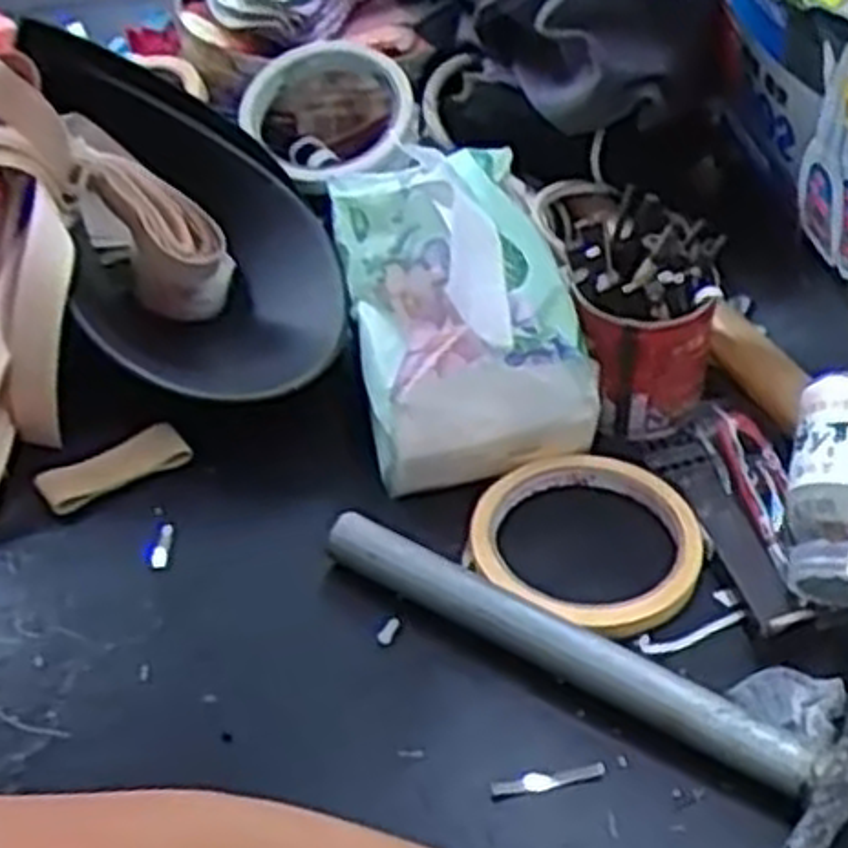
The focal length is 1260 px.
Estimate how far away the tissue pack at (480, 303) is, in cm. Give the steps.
Opposite edges: (431, 148), (494, 478)
Actual span ~ 14.8 cm
Apparent span = sqrt((494 - 431)**2 + (478 - 148)**2) = 336 px
Distance from the camera = focal length * actual span / apparent span = 1260 * 14.8 / 336 = 55.5 cm
